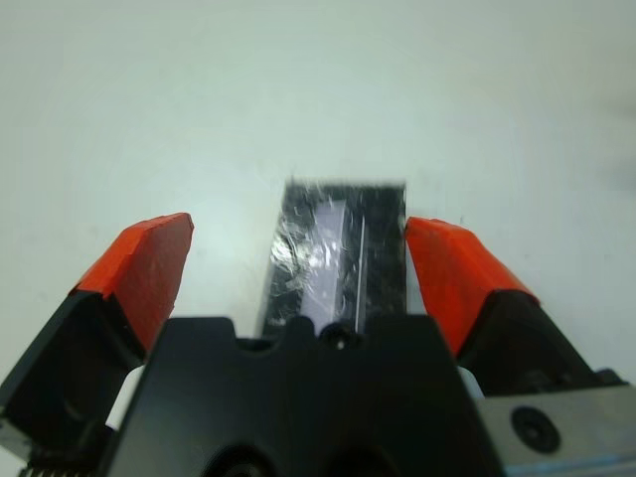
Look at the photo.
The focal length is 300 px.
i need the depth for the spot at (516, 201)
A rough figure will do.
174 millimetres.
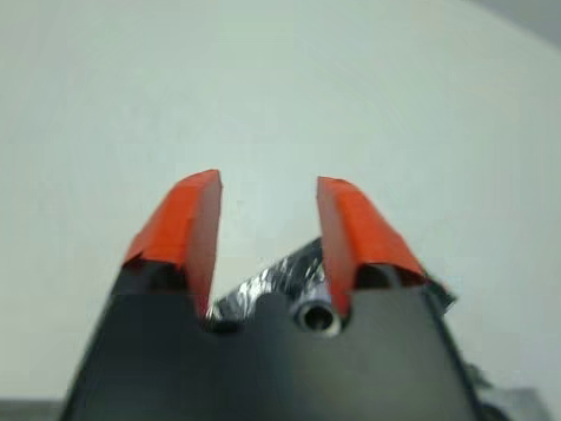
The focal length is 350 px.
i need the depth for the spot at (269, 208)
A rough figure will do.
214 millimetres.
